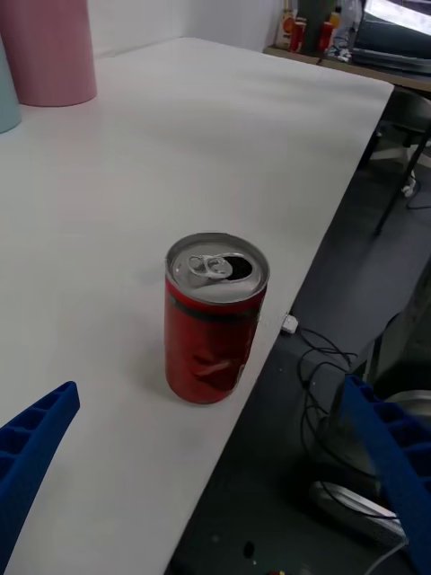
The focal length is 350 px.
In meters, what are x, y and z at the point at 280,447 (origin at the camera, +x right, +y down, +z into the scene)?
(0.174, 0.415, 0.919)

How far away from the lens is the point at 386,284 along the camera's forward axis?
1.480 meters

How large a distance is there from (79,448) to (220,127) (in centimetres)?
51.9

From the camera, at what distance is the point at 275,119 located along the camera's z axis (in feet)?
2.032

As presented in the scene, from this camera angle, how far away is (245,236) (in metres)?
0.366

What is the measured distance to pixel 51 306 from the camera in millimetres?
277

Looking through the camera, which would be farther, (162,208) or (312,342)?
(312,342)

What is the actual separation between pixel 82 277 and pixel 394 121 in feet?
5.956

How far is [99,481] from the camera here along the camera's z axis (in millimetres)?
194

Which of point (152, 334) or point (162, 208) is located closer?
point (152, 334)

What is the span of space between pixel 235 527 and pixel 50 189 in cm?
78.7

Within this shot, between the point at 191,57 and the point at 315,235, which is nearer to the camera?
the point at 315,235

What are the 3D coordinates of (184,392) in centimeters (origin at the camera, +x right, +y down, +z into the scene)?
(-1.9, 6.5, 22.2)

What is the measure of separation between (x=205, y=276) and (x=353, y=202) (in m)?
1.998

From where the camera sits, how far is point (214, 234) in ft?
0.631

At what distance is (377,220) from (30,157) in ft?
5.820

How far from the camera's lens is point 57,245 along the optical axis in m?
0.329

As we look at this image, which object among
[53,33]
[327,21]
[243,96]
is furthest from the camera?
[327,21]

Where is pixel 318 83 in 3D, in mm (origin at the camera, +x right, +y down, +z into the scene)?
(241, -478, 812)

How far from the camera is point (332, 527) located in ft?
2.586

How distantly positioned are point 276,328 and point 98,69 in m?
0.715

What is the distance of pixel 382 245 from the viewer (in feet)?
5.490

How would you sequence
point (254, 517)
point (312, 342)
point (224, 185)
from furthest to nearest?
1. point (312, 342)
2. point (254, 517)
3. point (224, 185)
